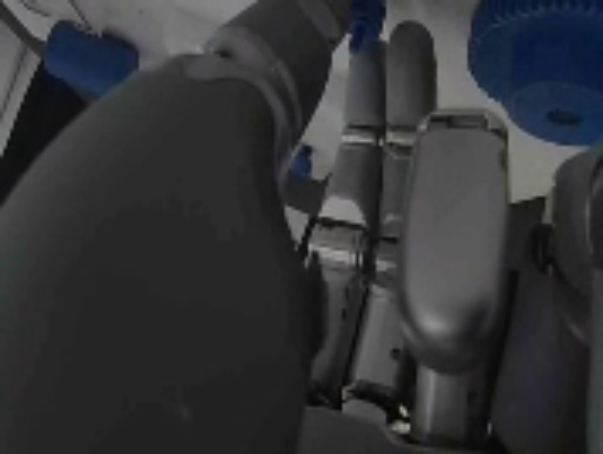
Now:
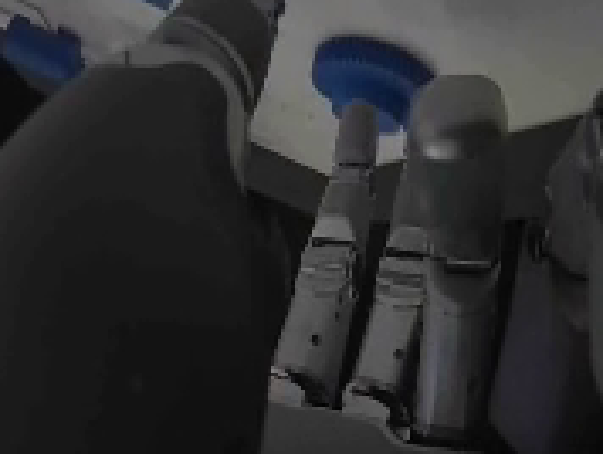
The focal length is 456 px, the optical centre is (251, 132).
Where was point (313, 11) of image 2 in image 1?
out of view
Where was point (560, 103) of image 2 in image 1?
out of view
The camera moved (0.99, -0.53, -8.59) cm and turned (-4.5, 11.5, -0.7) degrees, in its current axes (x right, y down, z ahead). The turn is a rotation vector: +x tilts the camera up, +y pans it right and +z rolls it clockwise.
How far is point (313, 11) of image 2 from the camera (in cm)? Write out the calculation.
Match in image 1: out of view, so can't triangulate
Depth ~ 18.4 cm
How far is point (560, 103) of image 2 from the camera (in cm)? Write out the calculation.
Match in image 1: out of view, so can't triangulate
Depth ~ 16.1 cm
